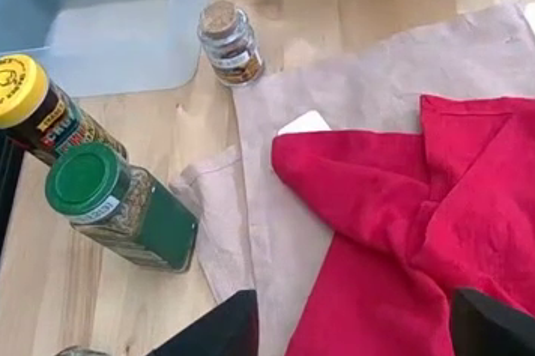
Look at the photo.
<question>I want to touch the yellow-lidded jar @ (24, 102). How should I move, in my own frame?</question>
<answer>18.5 centimetres left, 2.5 centimetres up and 21.0 centimetres forward to get there.</answer>
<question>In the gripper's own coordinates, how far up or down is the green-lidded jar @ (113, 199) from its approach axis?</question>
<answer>For the arm to point straight at the green-lidded jar @ (113, 199), its up/down shift in the gripper frame is 2.0 centimetres down.</answer>
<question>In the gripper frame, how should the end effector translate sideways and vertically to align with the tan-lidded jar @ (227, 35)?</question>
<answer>To center the tan-lidded jar @ (227, 35) on the tool axis, the gripper moves 7.0 centimetres left and 6.4 centimetres up.</answer>
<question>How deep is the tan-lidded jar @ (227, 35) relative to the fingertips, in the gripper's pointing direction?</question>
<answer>Around 28.8 centimetres forward.</answer>
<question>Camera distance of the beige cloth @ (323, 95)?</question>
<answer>Approximately 37.7 centimetres.</answer>
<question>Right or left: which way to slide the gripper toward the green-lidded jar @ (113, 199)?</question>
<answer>Easy: left.</answer>
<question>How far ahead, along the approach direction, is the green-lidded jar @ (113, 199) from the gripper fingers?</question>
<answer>Around 15.5 centimetres to go.</answer>
